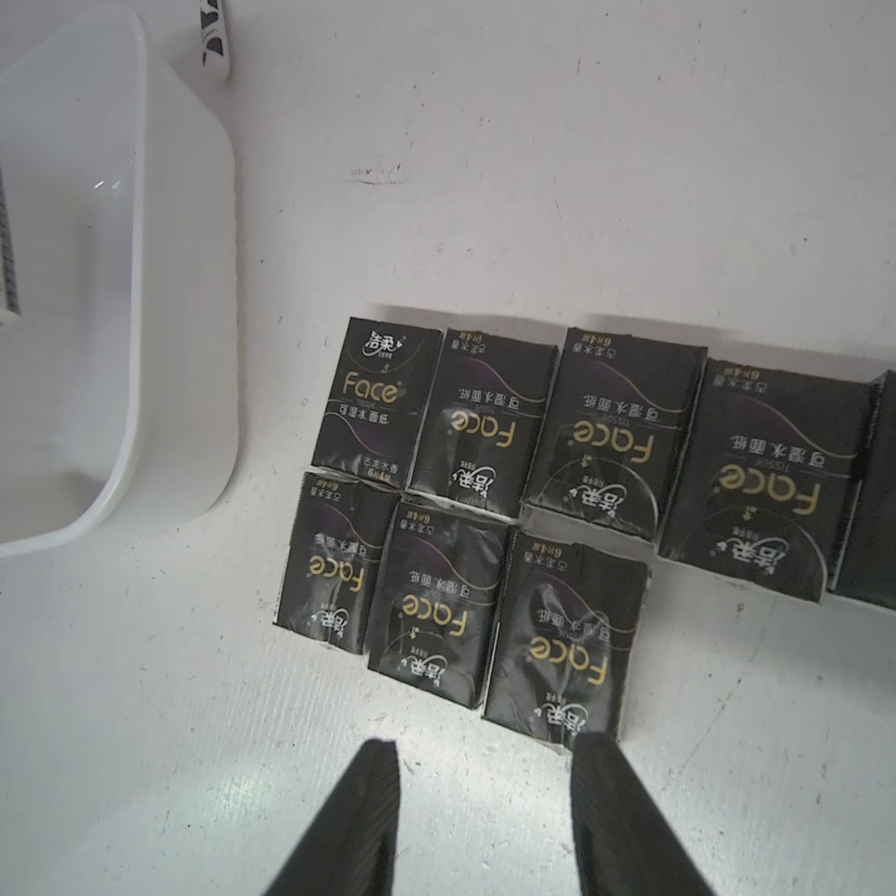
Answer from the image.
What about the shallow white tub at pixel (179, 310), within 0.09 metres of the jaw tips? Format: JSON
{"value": false}
